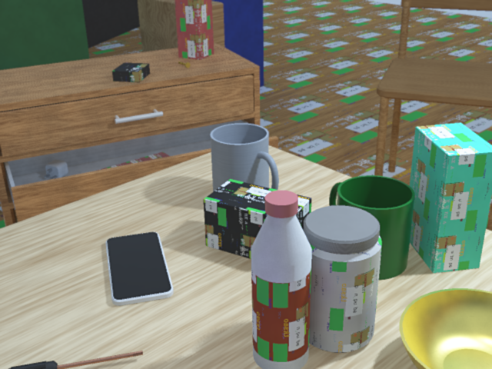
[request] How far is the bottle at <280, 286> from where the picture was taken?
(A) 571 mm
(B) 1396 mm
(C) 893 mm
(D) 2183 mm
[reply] (A)
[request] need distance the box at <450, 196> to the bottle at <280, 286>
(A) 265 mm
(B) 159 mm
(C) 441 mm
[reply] (A)
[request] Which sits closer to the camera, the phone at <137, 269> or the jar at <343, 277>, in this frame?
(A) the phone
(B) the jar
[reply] (B)
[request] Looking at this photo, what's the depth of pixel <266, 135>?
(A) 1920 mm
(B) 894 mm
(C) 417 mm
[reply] (B)
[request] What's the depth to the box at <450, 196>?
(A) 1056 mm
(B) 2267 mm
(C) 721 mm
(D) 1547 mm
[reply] (C)
